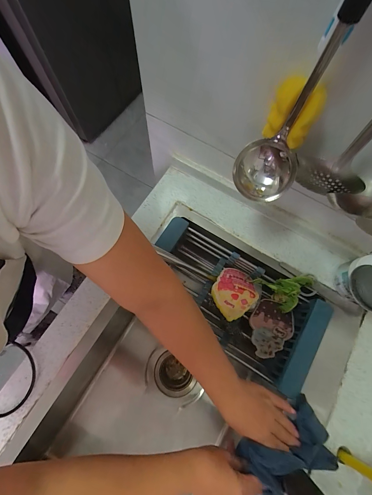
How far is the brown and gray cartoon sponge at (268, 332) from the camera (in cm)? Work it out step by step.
Edge pixels: (266, 298), (266, 359)
True size ≈ 13.0 cm
Apparent size = 359 − 298 = 61 px
Focal length ≈ 240 px
Depth = focal length × true size ÷ apparent size = 240 × 13.0 ÷ 61 = 51.1 cm
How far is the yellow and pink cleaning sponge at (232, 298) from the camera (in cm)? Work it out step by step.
Edge pixels: (220, 272), (254, 307)
True size ≈ 10.5 cm
Apparent size = √((254 − 220)² + (307 − 272)²) = 49 px
Depth = focal length × true size ÷ apparent size = 240 × 10.5 ÷ 49 = 51.4 cm
